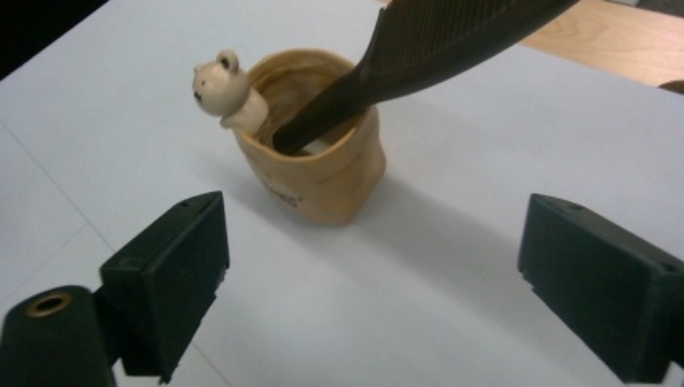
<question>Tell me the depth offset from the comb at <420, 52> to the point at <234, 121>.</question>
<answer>Roughly 0.056 m</answer>
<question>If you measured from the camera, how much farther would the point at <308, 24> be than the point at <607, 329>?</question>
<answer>Roughly 0.250 m</answer>
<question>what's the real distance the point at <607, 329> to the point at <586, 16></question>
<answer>Roughly 0.314 m</answer>
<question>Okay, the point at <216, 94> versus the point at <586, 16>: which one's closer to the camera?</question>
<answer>The point at <216, 94></answer>
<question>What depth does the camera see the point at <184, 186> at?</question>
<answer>Roughly 0.261 m</answer>
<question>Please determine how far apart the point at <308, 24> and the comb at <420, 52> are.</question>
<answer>Roughly 0.243 m</answer>
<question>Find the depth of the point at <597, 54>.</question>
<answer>Roughly 0.267 m</answer>
